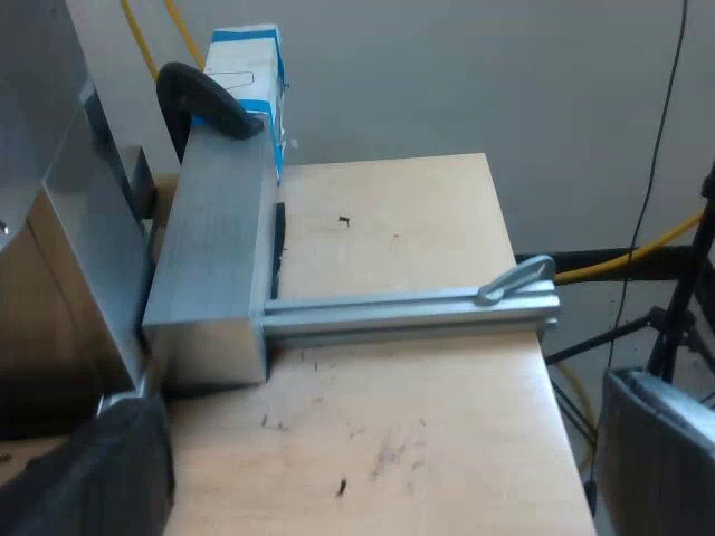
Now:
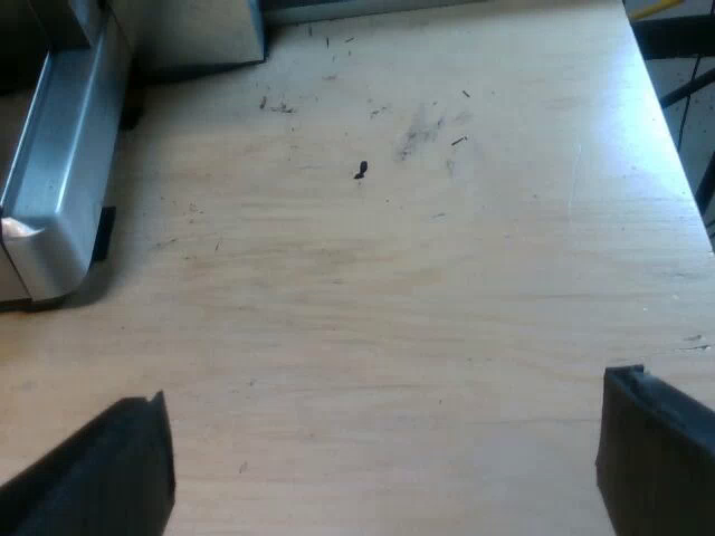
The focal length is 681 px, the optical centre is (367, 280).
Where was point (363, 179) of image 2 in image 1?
[343, 496]
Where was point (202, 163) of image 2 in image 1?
[214, 476]
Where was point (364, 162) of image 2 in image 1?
[344, 480]
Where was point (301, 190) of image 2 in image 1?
[293, 505]
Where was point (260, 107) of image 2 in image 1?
[262, 425]
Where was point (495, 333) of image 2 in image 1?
out of view
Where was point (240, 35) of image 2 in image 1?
[250, 367]
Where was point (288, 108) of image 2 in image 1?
[284, 427]
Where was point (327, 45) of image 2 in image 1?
[316, 369]
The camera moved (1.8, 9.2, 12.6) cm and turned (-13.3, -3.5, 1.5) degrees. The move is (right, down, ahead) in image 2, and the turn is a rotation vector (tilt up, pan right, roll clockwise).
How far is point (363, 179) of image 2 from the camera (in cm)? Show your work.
Same point in image 1: (343, 496)
Lens distortion: small
Without the rotation = (343, 496) rotated by (13.3, 3.5, -1.5) degrees = (388, 331)
Disparity in y = 331 - 179 = 152 px
Pixels from centre = 331 - 280 = 51 px
Depth = (focal length * move down - pixels from centre * move ahead) / disparity = (681 * 9.2 - 51 * 12.6) / 152 = (6265.2 - 642.6) / 152 = 5622.6 / 152 = 37.0 cm
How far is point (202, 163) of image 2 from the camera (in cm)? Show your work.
Same point in image 1: (214, 476)
Lens distortion: small
Without the rotation = (214, 476) rotated by (13.3, 3.5, -1.5) degrees = (265, 315)
Disparity in y = 315 - 163 = 152 px
Pixels from centre = 315 - 280 = 35 px
Depth = (focal length * move down - pixels from centre * move ahead) / disparity = (681 * 9.2 - 35 * 12.6) / 152 = (6265.2 - 441) / 152 = 5824.2 / 152 = 38.3 cm
